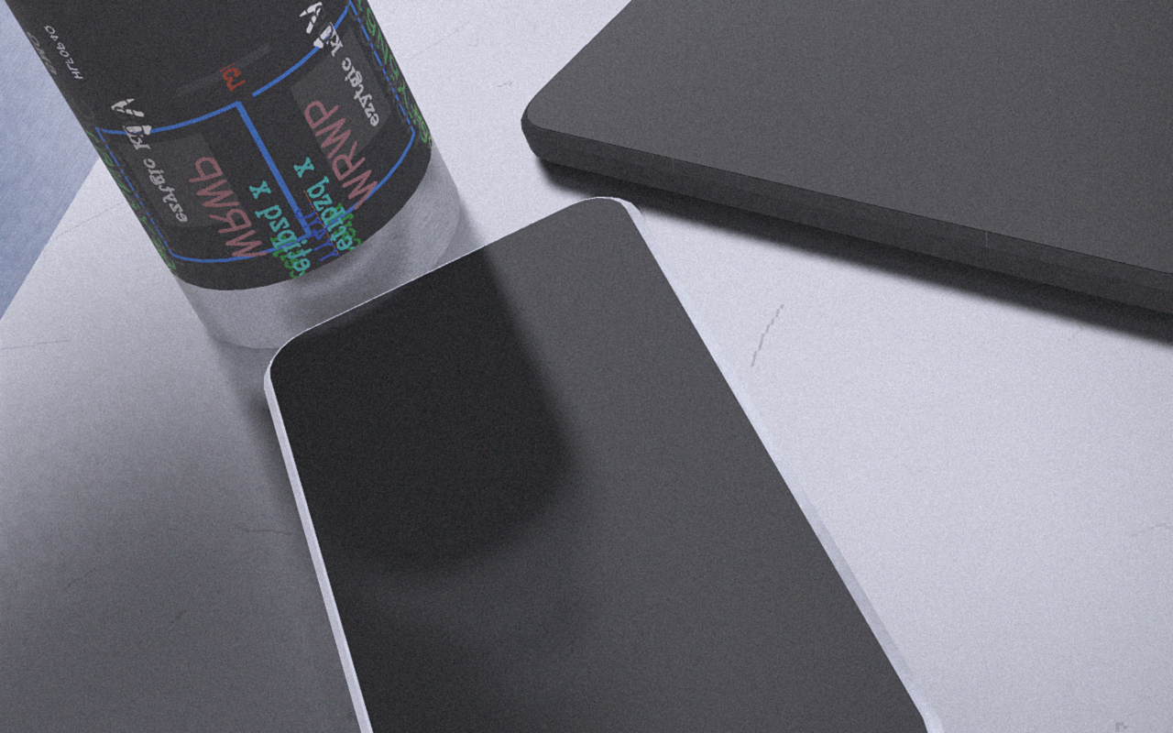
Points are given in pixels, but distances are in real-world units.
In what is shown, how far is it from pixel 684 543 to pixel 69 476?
13.5 centimetres

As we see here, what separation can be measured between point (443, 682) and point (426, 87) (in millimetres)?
176

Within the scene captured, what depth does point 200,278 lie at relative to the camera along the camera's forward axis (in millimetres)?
399

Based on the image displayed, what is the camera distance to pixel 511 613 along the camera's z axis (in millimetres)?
322

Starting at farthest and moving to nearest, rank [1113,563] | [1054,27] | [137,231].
[137,231] > [1054,27] > [1113,563]

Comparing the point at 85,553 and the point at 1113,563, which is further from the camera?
the point at 85,553

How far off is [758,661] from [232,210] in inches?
5.48

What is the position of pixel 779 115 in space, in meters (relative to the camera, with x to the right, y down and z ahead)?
(0.035, -0.046, 0.391)

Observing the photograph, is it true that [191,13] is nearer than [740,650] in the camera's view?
No

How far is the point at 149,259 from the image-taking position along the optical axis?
1.456 feet

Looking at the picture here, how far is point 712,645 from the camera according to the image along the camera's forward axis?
30.4cm

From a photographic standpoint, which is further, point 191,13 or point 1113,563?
point 191,13

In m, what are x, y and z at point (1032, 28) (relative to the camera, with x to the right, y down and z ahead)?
(0.080, -0.060, 0.385)

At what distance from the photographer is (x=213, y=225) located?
1.268 feet

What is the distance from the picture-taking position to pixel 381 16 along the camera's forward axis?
1.592 feet

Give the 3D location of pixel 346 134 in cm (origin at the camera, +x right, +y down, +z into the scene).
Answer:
(-4.3, -4.1, 38.4)

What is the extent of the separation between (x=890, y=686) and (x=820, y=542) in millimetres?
30

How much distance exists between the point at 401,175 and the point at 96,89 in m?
0.058

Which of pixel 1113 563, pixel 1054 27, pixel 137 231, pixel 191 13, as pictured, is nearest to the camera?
pixel 1113 563

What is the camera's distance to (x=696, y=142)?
1.293 ft

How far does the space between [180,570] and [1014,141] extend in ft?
0.522

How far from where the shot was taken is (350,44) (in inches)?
15.04

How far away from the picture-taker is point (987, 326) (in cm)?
34.5
